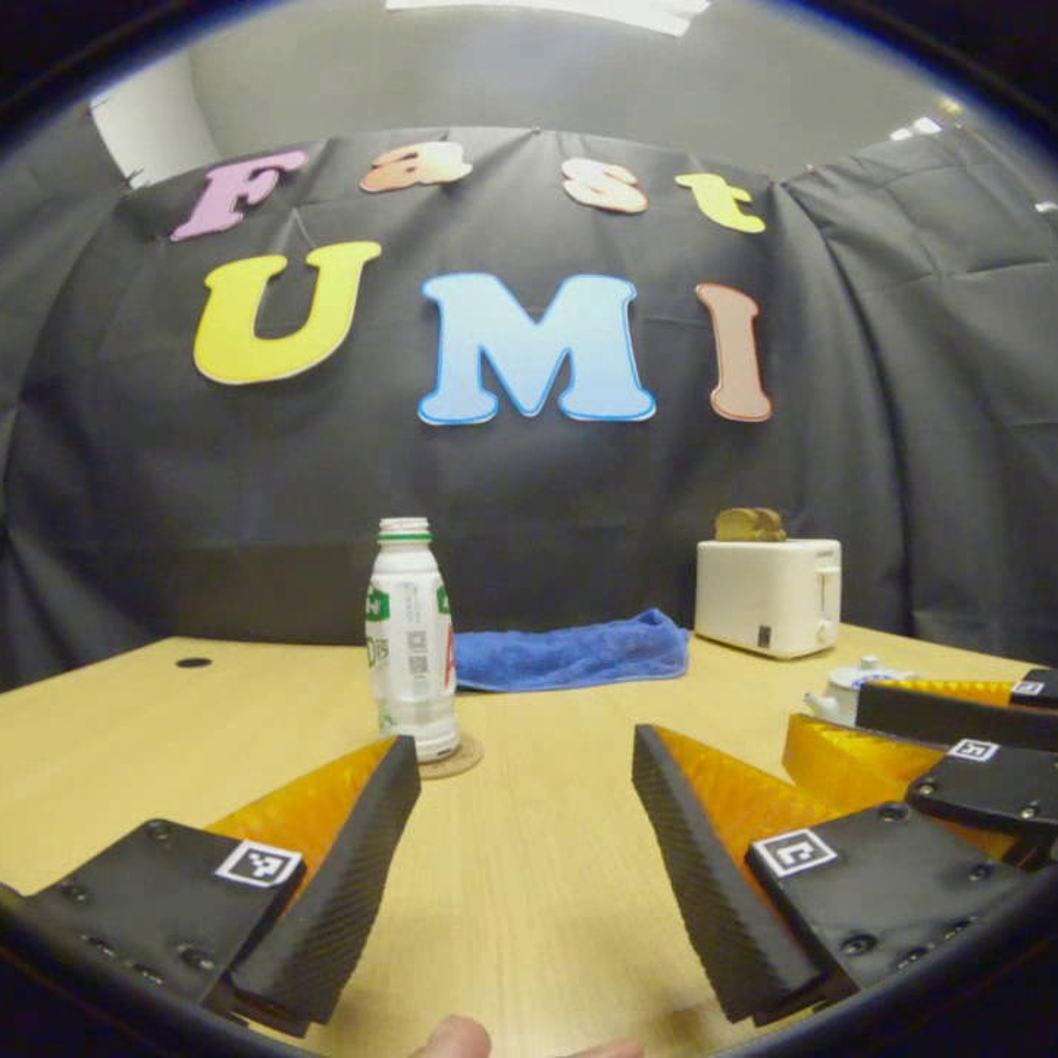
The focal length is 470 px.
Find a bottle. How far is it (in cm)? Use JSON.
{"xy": [407, 604], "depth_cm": 32.0}
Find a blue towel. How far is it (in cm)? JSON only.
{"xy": [616, 651], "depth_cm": 55.2}
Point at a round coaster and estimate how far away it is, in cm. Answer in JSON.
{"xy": [432, 769], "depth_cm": 31.2}
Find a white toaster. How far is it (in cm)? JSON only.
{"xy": [766, 578], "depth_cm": 54.2}
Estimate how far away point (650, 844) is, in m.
0.21
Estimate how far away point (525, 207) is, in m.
0.70
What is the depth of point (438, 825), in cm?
24.1
